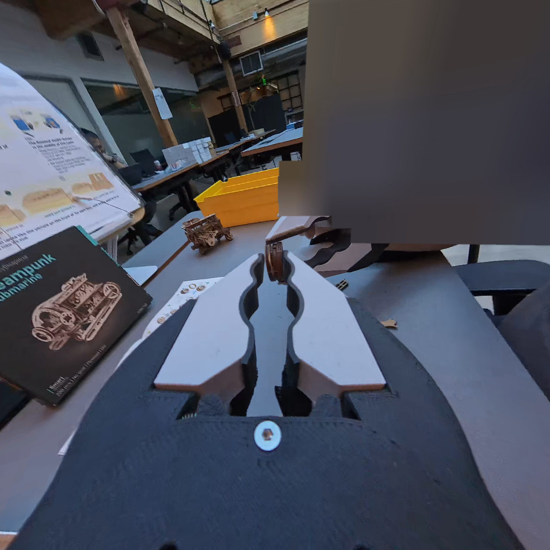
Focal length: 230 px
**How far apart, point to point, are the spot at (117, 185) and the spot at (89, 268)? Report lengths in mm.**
About 244 mm.

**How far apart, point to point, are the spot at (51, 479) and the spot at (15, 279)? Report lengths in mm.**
About 230 mm.

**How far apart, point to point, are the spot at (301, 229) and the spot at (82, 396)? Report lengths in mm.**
About 364 mm.

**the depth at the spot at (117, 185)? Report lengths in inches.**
About 20.0 in.

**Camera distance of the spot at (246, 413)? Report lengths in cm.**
About 23.7 cm.

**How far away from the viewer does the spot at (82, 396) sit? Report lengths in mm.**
About 304 mm.

